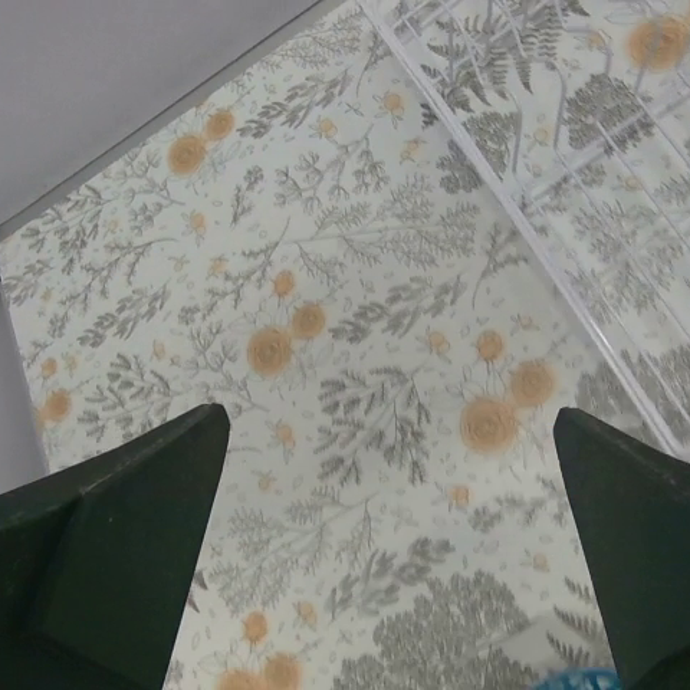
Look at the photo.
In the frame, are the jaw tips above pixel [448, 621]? Yes
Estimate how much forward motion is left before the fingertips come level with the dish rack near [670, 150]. ~26.1 centimetres
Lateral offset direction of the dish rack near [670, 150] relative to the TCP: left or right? Right
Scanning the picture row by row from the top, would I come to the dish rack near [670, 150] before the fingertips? Yes
